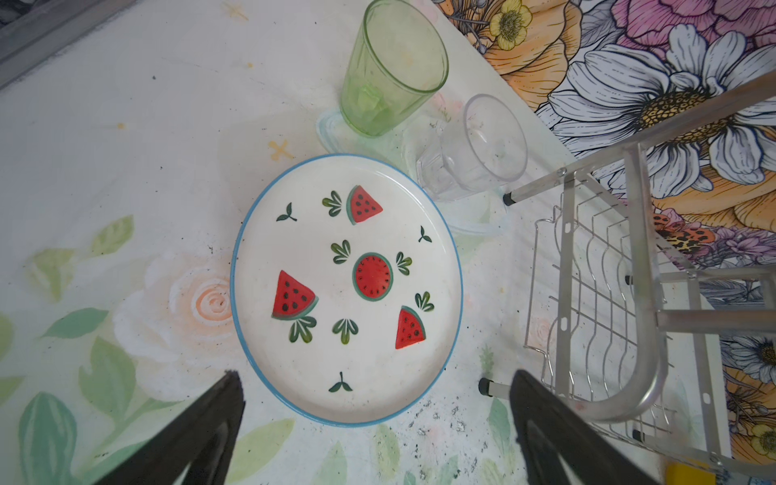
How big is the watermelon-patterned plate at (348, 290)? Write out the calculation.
True size ~ 20.3 cm
Edge pixels: (274, 179), (417, 401)
Size in the image = sqrt((417 - 274)**2 + (401 - 179)**2) = 264 px
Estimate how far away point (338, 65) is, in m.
0.303
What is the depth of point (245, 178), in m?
0.234
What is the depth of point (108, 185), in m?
0.192
